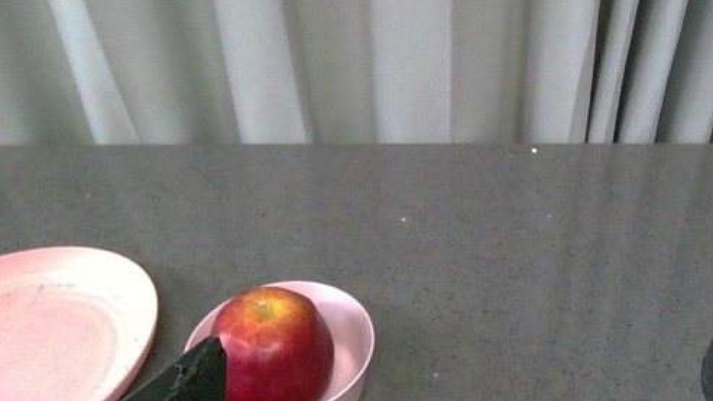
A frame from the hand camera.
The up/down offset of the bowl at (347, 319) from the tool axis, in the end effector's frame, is 0.19 meters down.
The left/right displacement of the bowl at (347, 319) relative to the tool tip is 0.06 meters to the left.
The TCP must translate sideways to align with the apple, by 0.09 meters to the left.
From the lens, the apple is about 0.34 meters away.
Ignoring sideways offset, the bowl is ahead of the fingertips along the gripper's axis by 0.24 meters.
